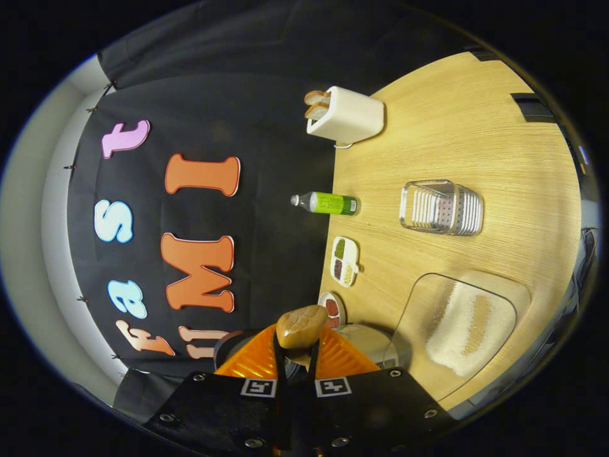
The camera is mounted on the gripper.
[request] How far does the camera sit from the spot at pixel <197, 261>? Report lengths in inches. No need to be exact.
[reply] Roughly 28in.
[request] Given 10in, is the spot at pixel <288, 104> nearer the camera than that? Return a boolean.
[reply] False
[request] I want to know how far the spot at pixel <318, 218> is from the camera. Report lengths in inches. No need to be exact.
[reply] Roughly 33in.
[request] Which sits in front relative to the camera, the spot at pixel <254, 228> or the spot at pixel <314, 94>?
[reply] The spot at pixel <314, 94>.
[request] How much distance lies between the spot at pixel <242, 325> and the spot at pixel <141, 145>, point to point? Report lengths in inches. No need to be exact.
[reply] Roughly 41in.
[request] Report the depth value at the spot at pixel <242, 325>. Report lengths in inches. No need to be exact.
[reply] Roughly 32in.
